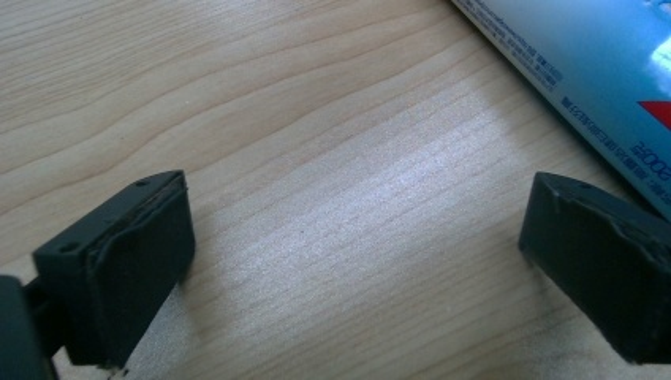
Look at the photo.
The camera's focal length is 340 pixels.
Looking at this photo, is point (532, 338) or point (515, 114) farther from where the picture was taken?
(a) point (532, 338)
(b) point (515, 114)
(b)
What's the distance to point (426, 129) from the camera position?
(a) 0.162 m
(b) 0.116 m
(b)
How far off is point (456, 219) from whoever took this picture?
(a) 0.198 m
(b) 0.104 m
(b)
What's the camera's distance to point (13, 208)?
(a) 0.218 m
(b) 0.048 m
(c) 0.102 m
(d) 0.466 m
(c)
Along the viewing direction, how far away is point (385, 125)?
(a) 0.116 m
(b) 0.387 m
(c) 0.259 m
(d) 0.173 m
(a)
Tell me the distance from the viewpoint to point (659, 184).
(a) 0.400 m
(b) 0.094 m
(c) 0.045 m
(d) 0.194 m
(b)
